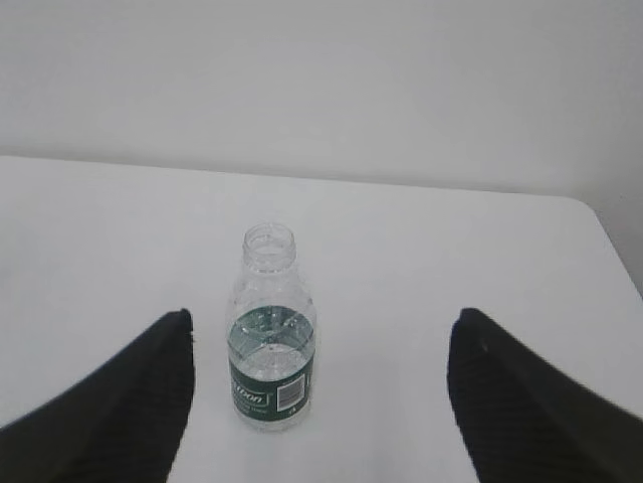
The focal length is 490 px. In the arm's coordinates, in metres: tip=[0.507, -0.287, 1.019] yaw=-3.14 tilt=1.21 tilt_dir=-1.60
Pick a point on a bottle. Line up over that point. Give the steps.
Bottle: at (271, 341)
Spot straight below the gripper: below the picture
Offset right in the picture ≈ -0.011 m
Offset up in the picture ≈ 0.094 m
Picture right, in the arm's axes = (cos(yaw), sin(yaw)) = (cos(-3.14), sin(-3.14)) = (-1.000, -0.002)
Picture up, in the arm's axes = (-sin(yaw), cos(yaw)) = (0.002, -1.000)
Move = offset right × picture right + offset up × picture up = -0.011 × (-1.000, -0.002) + 0.094 × (0.002, -1.000) = (0.011, -0.094) m
Target = tip + move = (0.507, -0.287) + (0.011, -0.094) = (0.518, -0.381) m
Distance to move = √(0.011² + (-0.094)²) = 0.095 m
Lined up before the move (within 0.02 m)? 0.095 ≥ 0.02, so no
